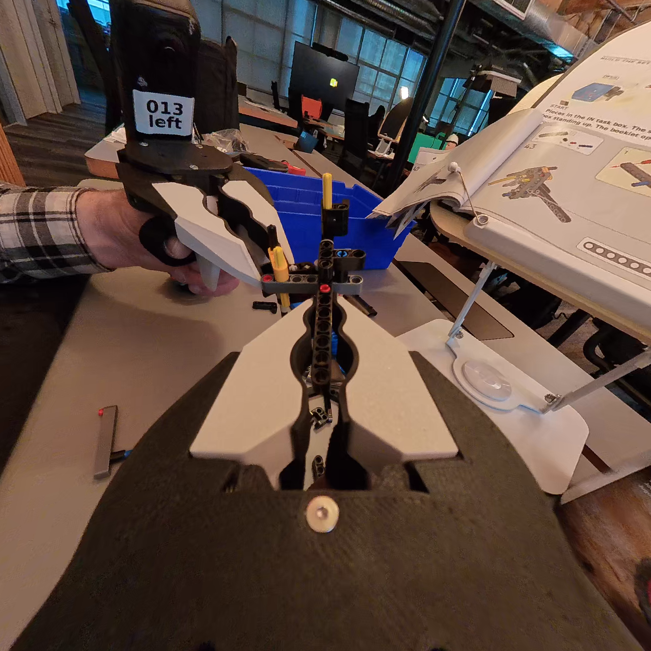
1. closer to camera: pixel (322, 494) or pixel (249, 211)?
Pixel (322, 494), by the look of it.
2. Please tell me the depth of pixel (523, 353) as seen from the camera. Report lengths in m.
About 0.438 meters from the camera.
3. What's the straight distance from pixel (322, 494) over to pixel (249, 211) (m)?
About 0.179 meters, straight-line.
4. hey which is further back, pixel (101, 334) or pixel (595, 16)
It's pixel (595, 16).
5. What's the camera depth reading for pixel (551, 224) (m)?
Maybe 0.240 meters.
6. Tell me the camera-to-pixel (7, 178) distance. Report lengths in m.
It's about 0.526 meters away.
